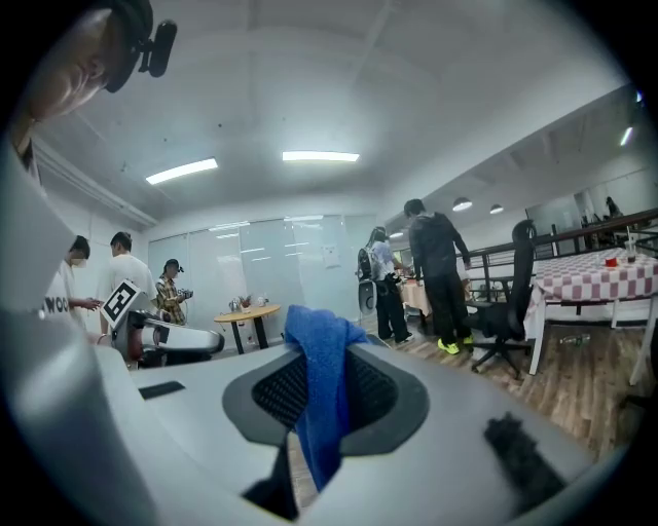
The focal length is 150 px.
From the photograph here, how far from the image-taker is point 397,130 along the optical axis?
2.379 m

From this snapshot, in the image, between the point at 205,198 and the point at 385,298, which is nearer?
the point at 385,298

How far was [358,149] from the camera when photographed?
9.158ft

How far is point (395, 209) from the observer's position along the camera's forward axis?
10.983 feet

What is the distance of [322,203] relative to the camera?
3381 millimetres

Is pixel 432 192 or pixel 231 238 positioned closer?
pixel 432 192

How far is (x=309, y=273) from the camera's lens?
308.1 cm

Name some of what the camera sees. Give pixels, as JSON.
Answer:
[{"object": "cloth", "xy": [324, 395]}]

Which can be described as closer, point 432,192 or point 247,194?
point 432,192

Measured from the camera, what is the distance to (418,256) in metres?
1.462

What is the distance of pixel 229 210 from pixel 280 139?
1.722 meters

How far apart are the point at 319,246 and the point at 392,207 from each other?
1.986m

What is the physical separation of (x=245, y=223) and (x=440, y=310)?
3483 millimetres

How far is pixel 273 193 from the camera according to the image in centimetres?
308.6

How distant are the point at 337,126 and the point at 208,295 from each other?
3952 mm

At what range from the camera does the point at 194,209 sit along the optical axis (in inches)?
100.66

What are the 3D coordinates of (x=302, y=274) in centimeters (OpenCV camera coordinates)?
(-56.0, 21.0, 303.7)

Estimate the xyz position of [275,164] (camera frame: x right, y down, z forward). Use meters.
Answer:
(-1.175, -2.092, 2.821)
